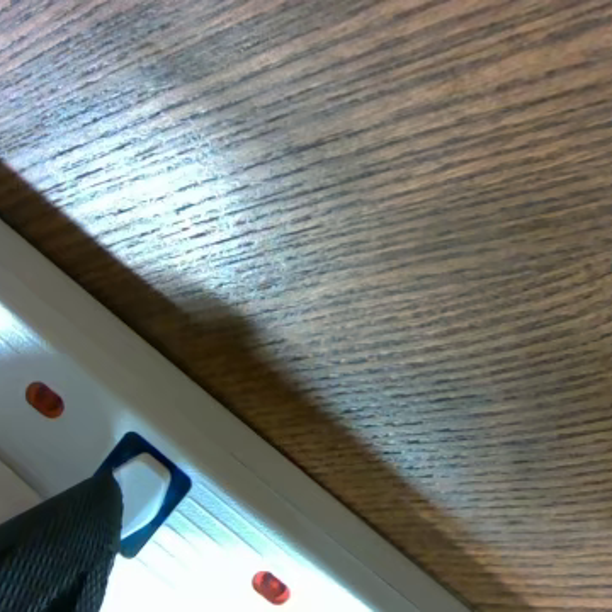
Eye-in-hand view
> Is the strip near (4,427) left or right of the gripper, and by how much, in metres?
left: 0.073 metres
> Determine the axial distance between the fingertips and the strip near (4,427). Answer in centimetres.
1.3 centimetres
